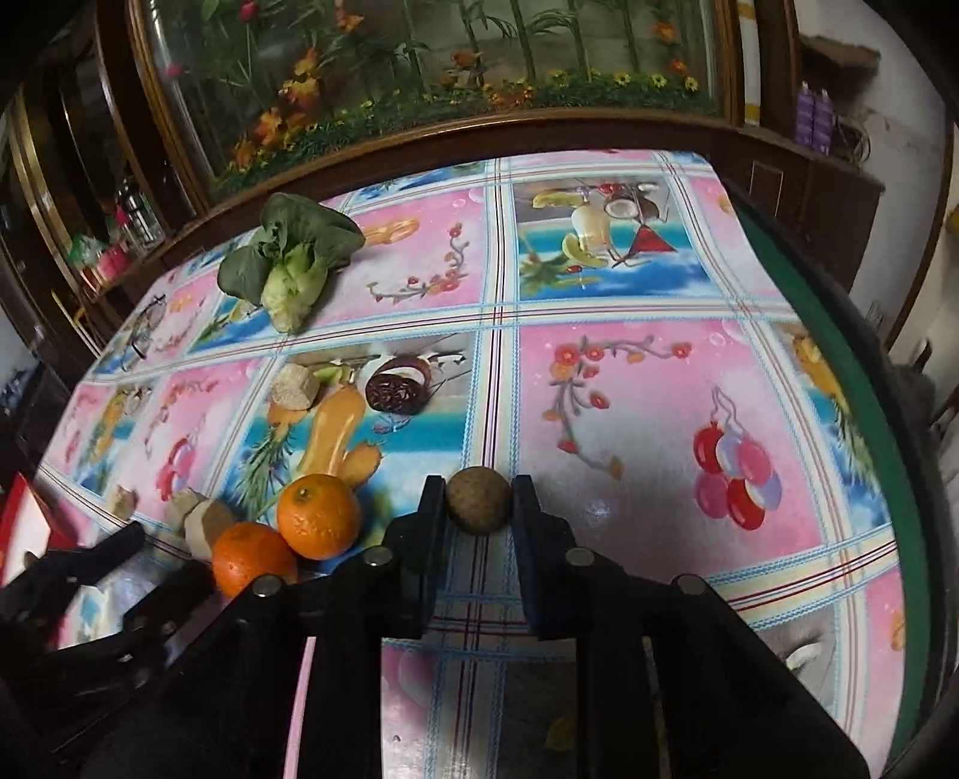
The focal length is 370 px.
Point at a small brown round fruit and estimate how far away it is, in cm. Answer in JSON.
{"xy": [478, 499], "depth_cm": 10.9}
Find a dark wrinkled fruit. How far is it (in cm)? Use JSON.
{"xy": [397, 391], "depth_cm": 15.0}
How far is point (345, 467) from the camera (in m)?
0.145
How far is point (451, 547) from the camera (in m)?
0.116
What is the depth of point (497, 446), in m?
0.139
